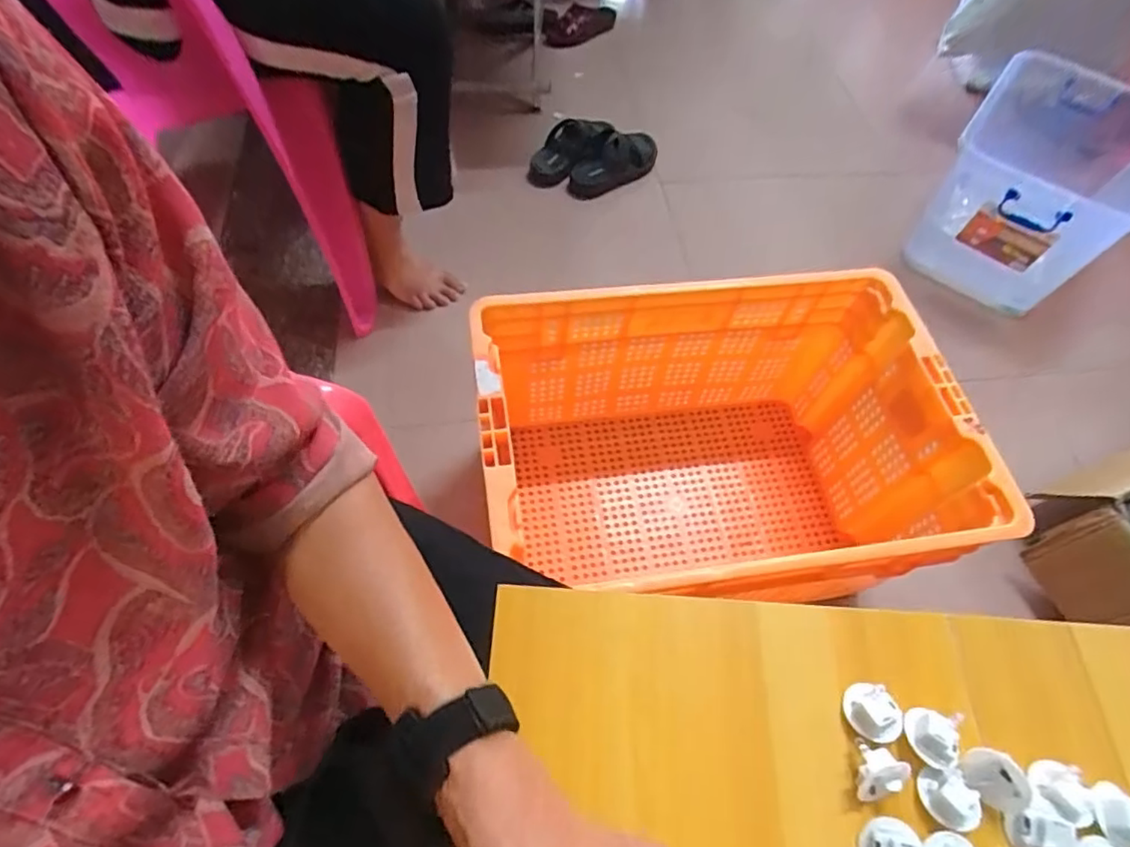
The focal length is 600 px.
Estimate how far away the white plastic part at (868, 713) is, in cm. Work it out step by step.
Endpoints: (842, 713), (903, 713)
Physical span ≈ 3.6 cm
Apparent span = 903 - 842 = 61 px
Depth = focal length × physical span / apparent span = 600 × 3.6 / 61 = 35.4 cm
